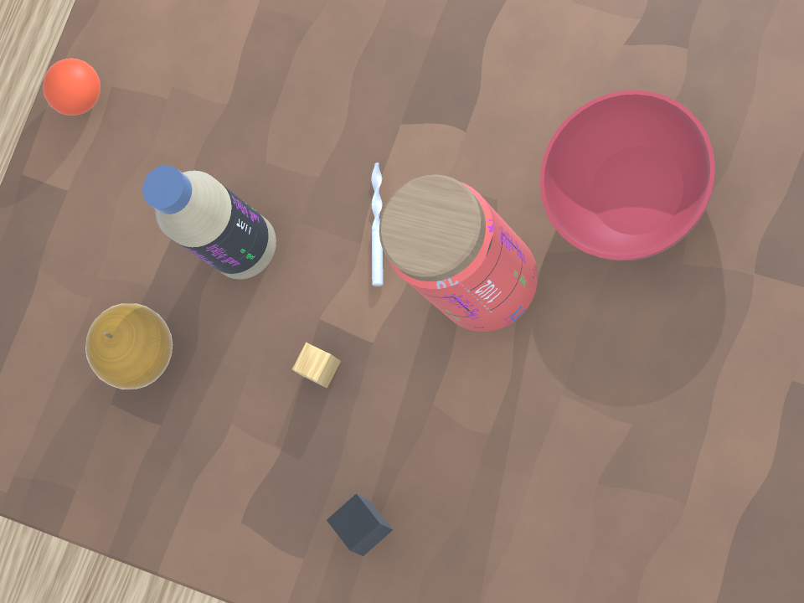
Operator: Need depth of the bowl near (627, 175) from the camera.
Robot: 4.4 ft.
Operator: Need depth of the ball near (71, 86) from the camera.
Robot: 4.8 ft.
Operator: Need depth of pixel (600, 160) from the camera.
Robot: 4.5 ft.
Operator: Need depth of the bottle near (210, 221) from the camera.
Robot: 4.4 ft.
